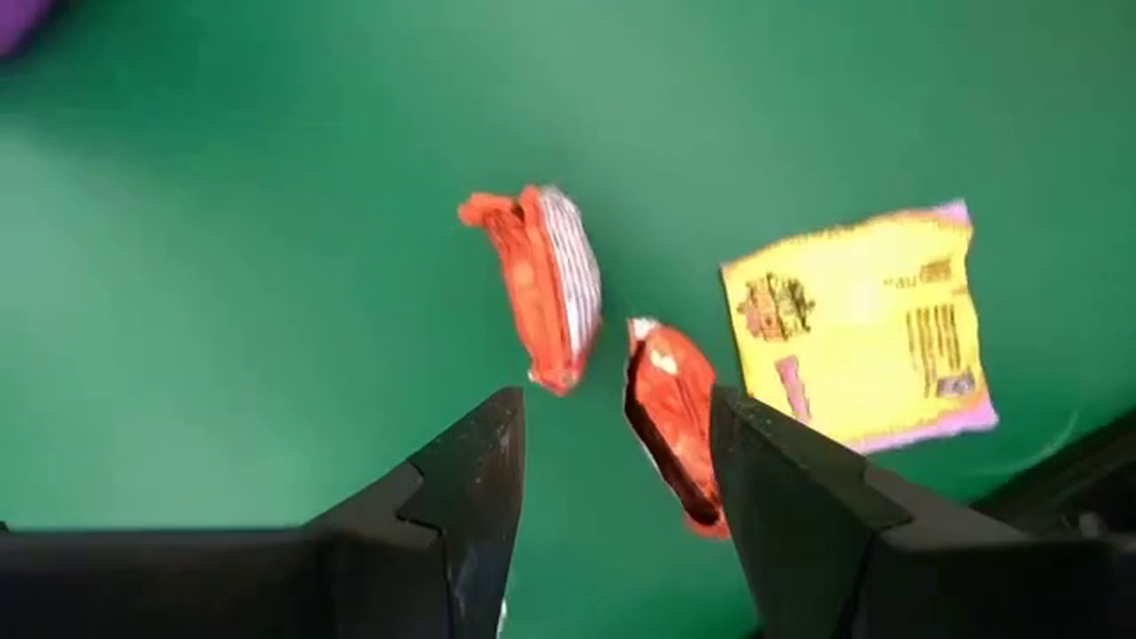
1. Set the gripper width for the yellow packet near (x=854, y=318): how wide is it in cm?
Around 7.6 cm
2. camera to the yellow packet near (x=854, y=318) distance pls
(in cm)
Around 18.8 cm
